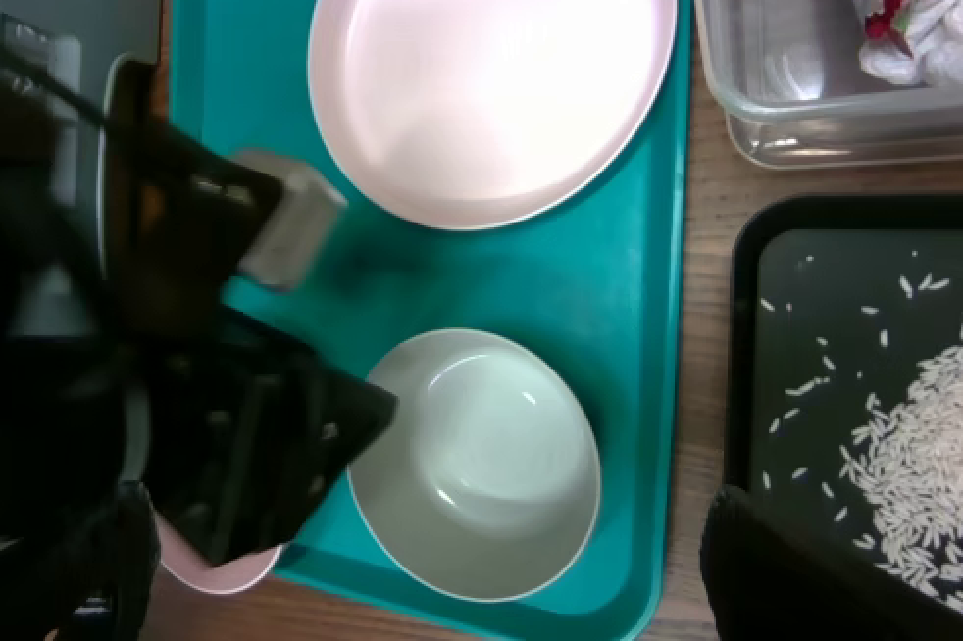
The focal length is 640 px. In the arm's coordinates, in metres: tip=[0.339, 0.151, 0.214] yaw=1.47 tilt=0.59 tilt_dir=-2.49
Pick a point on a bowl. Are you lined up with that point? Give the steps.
Bowl: at (477, 477)
Spot straight below the gripper: (625, 355)
Error right in the image ~ -0.071 m
Error up in the image ~ -0.064 m
Image right, in the arm's axes = (cos(yaw), sin(yaw)) = (cos(1.47), sin(1.47)) = (0.101, 0.995)
Image up, in the arm's axes = (-sin(yaw), cos(yaw)) = (-0.995, 0.101)
Move = error right * image right + error up * image up = -0.071 * (0.101, 0.995) + (-0.064) * (-0.995, 0.101) = (0.057, -0.077) m
New position = tip + move = (0.339, 0.151) + (0.057, -0.077) = (0.396, 0.074) m
Distance to move = sqrt(0.057**2 + (-0.077)**2) = 0.096 m
Lined up (within 0.02 m)? 0.096 >= 0.02, so no
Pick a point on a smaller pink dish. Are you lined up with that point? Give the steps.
Smaller pink dish: at (228, 585)
Spot straight below the gripper: (625, 355)
Error right in the image ~ -0.206 m
Error up in the image ~ -0.134 m
Image right, in the arm's axes = (cos(yaw), sin(yaw)) = (cos(1.47), sin(1.47)) = (0.101, 0.995)
Image up, in the arm's axes = (-sin(yaw), cos(yaw)) = (-0.995, 0.101)
Move = error right * image right + error up * image up = -0.206 * (0.101, 0.995) + (-0.134) * (-0.995, 0.101) = (0.113, -0.219) m
New position = tip + move = (0.339, 0.151) + (0.113, -0.219) = (0.452, -0.068) m
Distance to move = sqrt(0.113**2 + (-0.219)**2) = 0.246 m
Lined up (within 0.02 m)? 0.246 >= 0.02, so no
